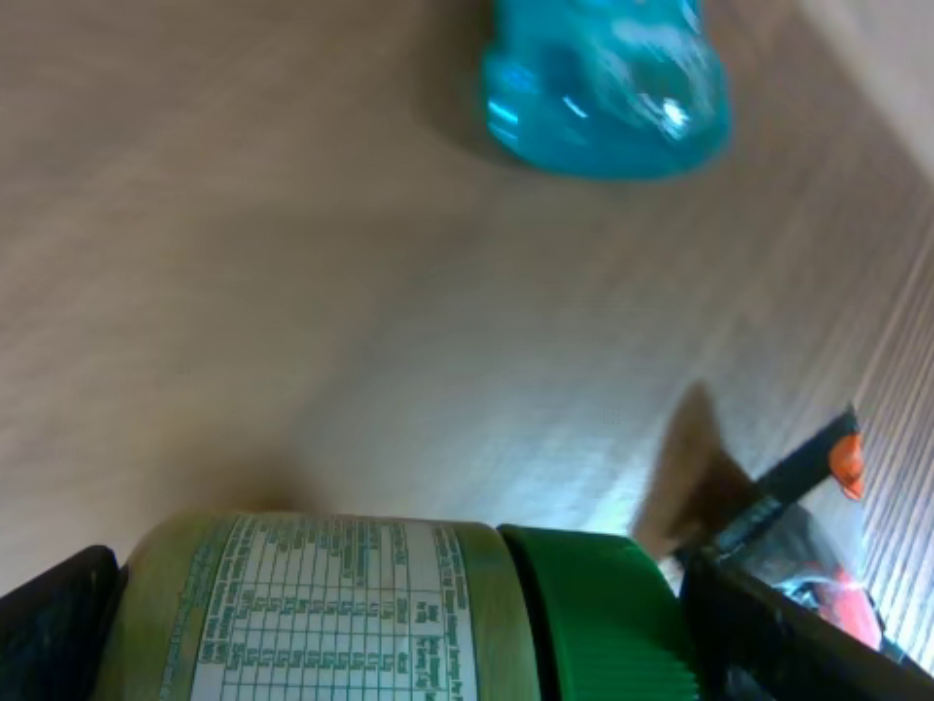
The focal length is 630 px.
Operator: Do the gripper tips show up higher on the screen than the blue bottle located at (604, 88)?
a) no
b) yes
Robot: a) no
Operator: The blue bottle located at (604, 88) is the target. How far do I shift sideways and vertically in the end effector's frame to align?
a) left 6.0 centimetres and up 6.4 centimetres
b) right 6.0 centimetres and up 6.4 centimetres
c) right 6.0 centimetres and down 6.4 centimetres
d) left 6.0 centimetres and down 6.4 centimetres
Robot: b) right 6.0 centimetres and up 6.4 centimetres
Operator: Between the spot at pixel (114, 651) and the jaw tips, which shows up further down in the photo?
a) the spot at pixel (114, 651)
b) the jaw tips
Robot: a) the spot at pixel (114, 651)
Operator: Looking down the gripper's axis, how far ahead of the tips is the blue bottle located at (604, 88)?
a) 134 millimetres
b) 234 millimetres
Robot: a) 134 millimetres
